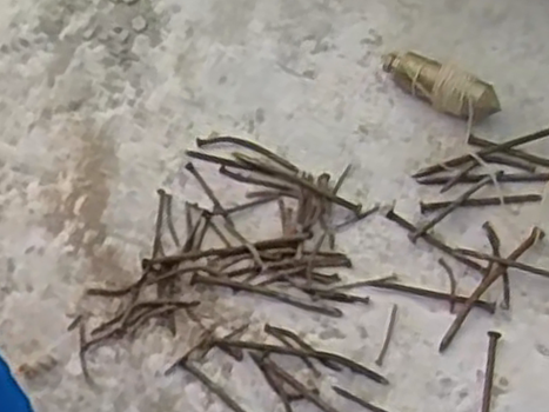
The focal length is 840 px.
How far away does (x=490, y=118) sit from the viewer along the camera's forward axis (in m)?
0.524

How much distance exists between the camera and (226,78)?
577mm

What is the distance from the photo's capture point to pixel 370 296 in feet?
1.593

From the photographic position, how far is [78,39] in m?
0.608

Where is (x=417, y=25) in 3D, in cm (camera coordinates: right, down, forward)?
(10.1, -12.8, 58.0)

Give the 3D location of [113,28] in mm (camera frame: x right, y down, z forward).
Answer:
(-113, -126, 606)

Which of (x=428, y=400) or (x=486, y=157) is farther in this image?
(x=486, y=157)

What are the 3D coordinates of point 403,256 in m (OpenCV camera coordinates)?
(0.078, 0.030, 0.497)

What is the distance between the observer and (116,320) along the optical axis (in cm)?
50.2

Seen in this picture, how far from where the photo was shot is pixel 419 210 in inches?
20.05

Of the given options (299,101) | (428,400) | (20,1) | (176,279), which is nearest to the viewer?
(428,400)

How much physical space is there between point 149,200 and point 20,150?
0.338 ft

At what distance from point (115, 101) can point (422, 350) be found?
10.52 inches

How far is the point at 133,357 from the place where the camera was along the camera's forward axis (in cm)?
49.2

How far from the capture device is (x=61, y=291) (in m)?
0.519

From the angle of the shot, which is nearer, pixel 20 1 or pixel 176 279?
pixel 176 279

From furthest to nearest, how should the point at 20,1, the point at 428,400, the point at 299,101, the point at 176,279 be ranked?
the point at 20,1 > the point at 299,101 > the point at 176,279 > the point at 428,400

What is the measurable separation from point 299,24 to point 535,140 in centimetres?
18.8

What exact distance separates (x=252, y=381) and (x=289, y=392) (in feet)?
0.072

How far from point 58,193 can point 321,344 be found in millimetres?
199

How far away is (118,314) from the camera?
1.654 feet

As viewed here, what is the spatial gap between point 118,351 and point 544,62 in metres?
0.329
